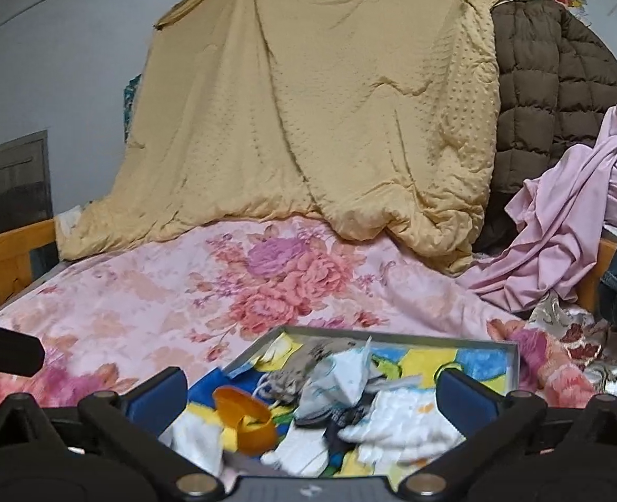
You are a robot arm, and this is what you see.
Q1. what depth is the point at x=413, y=170 at
Options: 89 cm | 60 cm
A1. 89 cm

Q2. Would you say the point at x=439, y=344 is behind the point at x=414, y=455, depth-wise, from the camera's view?
Options: Yes | No
A2. Yes

Q3. Which one is farther, camera-wise: the point at x=218, y=173 or the point at x=70, y=318?
Options: the point at x=218, y=173 | the point at x=70, y=318
A3. the point at x=218, y=173

